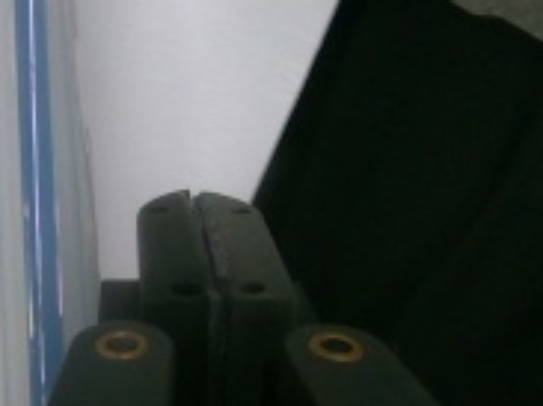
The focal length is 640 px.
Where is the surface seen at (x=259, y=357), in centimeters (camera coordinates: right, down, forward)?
(-0.2, 2.1, 8.6)

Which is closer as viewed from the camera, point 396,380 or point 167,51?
point 396,380

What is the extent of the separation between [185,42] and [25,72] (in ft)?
0.149

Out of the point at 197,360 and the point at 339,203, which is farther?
the point at 339,203

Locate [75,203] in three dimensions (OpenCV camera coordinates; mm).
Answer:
(-48, 0, 152)

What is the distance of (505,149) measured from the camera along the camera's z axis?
11.73 inches

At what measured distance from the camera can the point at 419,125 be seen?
285mm

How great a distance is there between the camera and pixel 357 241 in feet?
0.833

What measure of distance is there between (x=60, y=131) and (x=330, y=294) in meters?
0.123

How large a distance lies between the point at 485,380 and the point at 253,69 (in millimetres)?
151

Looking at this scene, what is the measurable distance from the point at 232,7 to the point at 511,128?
16.1 cm

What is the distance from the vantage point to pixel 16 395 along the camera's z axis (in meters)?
0.132

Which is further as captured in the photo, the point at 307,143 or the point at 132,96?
the point at 307,143

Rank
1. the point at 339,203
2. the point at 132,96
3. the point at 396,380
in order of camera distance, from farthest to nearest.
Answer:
the point at 339,203 → the point at 132,96 → the point at 396,380

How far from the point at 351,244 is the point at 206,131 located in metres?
0.098

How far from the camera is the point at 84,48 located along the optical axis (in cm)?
16.9

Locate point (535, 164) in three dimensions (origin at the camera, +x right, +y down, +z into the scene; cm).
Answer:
(10.8, -1.5, 29.8)

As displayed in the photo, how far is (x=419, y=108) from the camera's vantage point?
28.9 cm

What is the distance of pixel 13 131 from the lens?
0.500ft

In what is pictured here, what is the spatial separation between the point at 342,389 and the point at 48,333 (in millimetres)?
88

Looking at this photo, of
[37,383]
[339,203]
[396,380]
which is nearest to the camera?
[396,380]

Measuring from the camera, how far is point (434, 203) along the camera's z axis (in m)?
0.273

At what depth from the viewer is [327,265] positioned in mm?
245
